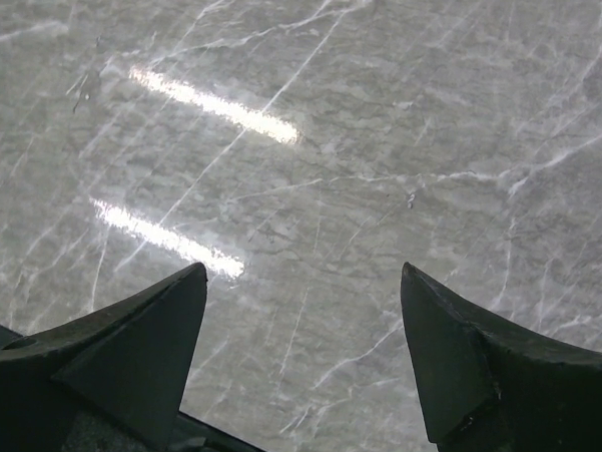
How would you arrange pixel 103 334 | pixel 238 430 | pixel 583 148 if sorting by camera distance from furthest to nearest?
1. pixel 238 430
2. pixel 583 148
3. pixel 103 334

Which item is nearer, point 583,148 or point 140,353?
point 140,353

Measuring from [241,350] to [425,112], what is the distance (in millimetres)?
280

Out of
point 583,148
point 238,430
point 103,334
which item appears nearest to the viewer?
point 103,334

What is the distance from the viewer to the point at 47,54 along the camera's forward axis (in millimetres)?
395

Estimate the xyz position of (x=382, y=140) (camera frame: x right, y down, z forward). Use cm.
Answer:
(7.3, -7.7, 35.3)

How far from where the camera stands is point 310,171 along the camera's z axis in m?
0.36

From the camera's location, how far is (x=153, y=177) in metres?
0.39

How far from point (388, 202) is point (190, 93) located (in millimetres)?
213

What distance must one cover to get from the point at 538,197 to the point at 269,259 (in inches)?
9.72

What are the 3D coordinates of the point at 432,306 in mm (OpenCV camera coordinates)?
(36, 22, 105)

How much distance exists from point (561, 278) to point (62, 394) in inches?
15.00

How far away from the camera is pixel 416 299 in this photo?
0.12m

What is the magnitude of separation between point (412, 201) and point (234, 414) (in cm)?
26.6

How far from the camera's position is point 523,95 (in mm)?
333

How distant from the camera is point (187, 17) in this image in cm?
37.3

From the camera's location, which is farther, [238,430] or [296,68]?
[238,430]

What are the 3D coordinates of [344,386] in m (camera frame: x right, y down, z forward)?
(0.041, 0.151, 0.369)

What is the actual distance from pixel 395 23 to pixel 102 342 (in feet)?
1.17

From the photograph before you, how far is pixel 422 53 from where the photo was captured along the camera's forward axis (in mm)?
344

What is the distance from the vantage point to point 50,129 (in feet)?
1.31

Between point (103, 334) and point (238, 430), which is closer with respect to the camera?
point (103, 334)

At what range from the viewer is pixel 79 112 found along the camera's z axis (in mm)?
393
